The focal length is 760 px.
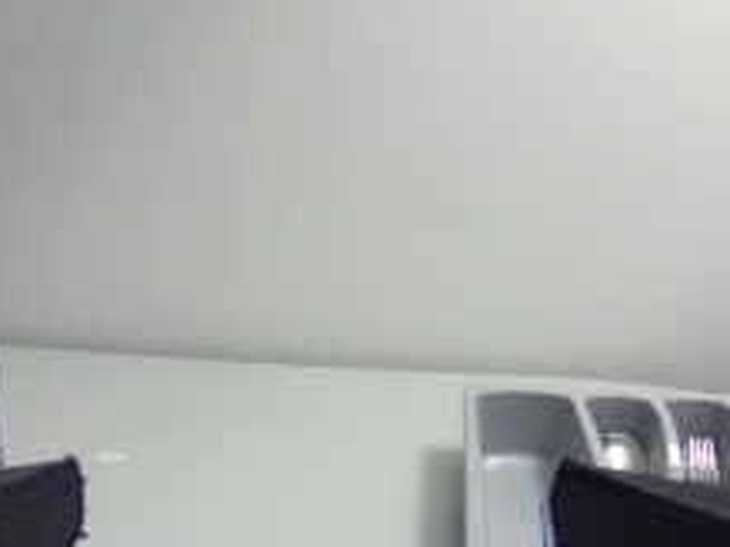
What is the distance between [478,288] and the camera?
808mm

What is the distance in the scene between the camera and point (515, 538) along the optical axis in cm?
46.1

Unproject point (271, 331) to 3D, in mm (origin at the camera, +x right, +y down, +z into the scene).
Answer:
(-102, 64, 828)

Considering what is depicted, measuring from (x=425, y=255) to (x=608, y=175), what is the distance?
0.707ft

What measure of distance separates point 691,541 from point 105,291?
2.716 feet

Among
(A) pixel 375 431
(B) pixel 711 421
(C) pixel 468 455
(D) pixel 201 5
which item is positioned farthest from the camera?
(D) pixel 201 5

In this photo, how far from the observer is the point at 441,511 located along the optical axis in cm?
50.1

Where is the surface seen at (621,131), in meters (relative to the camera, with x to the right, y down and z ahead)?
(0.274, -0.151, 0.767)

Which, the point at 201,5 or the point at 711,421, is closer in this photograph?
the point at 711,421

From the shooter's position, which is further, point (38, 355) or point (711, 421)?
point (38, 355)

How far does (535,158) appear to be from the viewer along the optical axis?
778mm

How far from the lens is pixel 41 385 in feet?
2.31

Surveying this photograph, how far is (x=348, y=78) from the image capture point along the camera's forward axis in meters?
0.77

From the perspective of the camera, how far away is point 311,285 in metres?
0.81

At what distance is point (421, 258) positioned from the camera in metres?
0.80

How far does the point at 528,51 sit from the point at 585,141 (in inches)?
4.39

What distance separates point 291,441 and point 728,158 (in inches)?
21.83

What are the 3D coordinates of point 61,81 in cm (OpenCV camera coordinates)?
(-33.8, -21.7, 78.4)

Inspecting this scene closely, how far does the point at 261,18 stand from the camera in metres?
0.76

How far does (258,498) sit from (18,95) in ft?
1.84

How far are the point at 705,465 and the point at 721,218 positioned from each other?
351 mm

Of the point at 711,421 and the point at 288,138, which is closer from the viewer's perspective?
the point at 711,421

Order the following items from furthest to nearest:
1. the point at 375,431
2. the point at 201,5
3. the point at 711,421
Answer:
the point at 201,5 > the point at 375,431 > the point at 711,421
